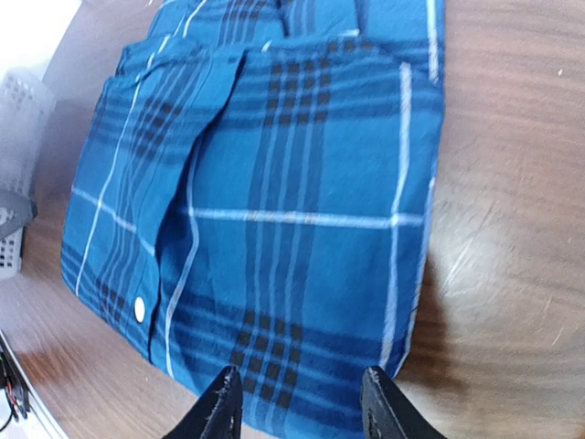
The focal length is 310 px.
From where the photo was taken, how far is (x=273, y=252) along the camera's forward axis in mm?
135

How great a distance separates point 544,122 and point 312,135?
0.117 metres

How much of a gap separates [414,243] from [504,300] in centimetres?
5.3

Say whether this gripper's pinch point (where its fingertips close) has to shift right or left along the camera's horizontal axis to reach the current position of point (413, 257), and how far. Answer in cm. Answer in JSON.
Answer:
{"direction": "right", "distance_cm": 4.3}

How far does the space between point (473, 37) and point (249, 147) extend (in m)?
0.139

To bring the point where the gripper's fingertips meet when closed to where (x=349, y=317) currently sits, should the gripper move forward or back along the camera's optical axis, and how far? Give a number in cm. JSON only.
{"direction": "forward", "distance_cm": 2.2}

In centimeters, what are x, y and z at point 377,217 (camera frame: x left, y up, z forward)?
(-3.1, 0.0, 11.7)

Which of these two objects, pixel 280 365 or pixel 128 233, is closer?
pixel 280 365

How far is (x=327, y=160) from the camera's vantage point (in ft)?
0.426

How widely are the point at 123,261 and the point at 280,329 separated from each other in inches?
4.33

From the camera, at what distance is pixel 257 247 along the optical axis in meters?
0.139

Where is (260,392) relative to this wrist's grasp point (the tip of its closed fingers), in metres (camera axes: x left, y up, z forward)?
(0.017, -0.022, 0.028)

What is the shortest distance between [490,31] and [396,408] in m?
0.186

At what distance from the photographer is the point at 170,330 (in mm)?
142

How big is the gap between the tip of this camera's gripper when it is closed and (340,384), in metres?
0.025

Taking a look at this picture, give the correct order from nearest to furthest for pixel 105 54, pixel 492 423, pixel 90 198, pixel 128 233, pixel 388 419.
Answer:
pixel 388 419 < pixel 492 423 < pixel 128 233 < pixel 90 198 < pixel 105 54

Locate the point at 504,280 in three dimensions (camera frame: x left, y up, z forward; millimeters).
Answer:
(-91, -27, 113)

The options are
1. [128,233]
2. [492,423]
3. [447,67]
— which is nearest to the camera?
[492,423]

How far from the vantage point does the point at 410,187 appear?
4.33 inches

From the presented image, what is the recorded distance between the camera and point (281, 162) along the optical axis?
5.45 inches

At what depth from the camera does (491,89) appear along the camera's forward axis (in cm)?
12.7

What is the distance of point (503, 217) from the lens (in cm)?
11.8

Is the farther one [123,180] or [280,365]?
[123,180]

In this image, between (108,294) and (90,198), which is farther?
(90,198)

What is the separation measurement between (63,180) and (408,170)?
0.353 metres

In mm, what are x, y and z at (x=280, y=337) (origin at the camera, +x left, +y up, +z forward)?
(7, -51, 126)

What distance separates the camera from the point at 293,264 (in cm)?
13.0
